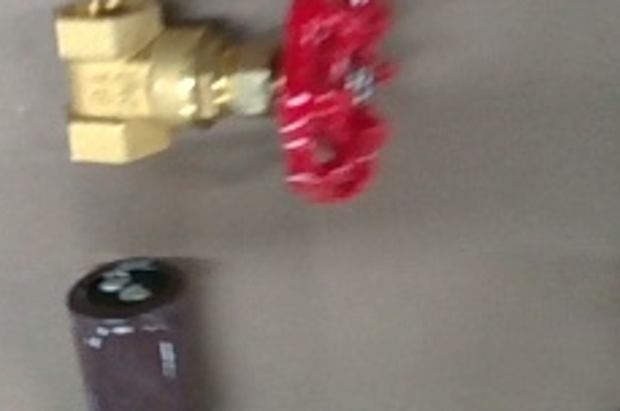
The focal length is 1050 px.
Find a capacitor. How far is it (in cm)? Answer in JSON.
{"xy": [147, 385], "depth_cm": 25.9}
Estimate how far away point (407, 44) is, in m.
0.249
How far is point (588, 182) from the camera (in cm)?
25.6
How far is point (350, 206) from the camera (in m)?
0.264
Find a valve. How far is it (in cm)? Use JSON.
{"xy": [228, 87], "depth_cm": 22.7}
